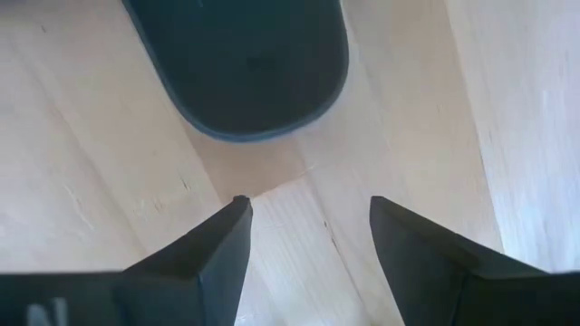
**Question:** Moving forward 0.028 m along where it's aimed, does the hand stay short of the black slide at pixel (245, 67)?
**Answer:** yes

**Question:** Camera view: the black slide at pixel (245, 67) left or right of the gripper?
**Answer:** left

